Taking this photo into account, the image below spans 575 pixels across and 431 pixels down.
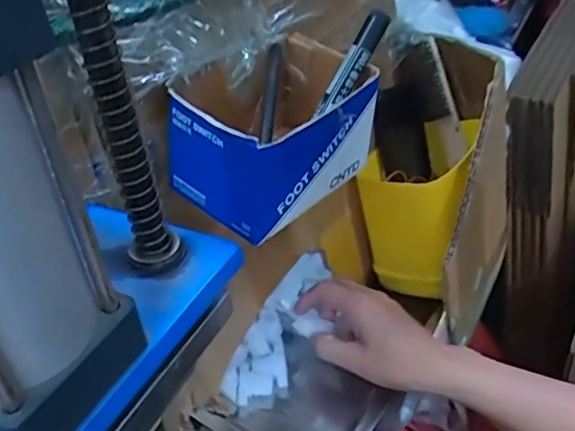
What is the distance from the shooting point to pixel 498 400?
0.429 metres

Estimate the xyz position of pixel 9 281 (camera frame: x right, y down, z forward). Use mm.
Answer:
(-100, 24, 201)

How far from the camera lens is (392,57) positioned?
0.594 metres

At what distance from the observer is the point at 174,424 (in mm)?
479

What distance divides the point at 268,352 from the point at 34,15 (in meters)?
0.411

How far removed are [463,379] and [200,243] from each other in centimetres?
23.8

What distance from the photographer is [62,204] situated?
0.700 feet

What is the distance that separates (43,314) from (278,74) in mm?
240

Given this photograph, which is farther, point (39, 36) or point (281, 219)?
point (281, 219)

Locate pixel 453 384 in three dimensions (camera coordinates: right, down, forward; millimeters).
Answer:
(124, 127, 438)

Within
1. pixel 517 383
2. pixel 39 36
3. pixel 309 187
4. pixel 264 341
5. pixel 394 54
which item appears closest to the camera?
pixel 39 36

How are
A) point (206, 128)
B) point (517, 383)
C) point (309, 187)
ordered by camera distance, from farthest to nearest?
point (517, 383), point (309, 187), point (206, 128)

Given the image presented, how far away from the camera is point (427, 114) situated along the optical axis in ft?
2.021

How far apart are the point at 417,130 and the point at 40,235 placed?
49.2 cm

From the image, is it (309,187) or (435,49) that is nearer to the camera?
(309,187)

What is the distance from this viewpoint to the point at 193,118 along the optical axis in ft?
1.069

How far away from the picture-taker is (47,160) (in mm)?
203

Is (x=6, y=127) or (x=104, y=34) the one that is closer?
(x=6, y=127)

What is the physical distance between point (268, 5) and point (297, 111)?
0.082 meters

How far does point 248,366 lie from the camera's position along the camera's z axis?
510mm

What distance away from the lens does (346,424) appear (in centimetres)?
52.1

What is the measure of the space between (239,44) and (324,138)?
95 mm

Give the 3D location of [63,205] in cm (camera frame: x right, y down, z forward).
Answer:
(-8.5, -0.4, 21.4)
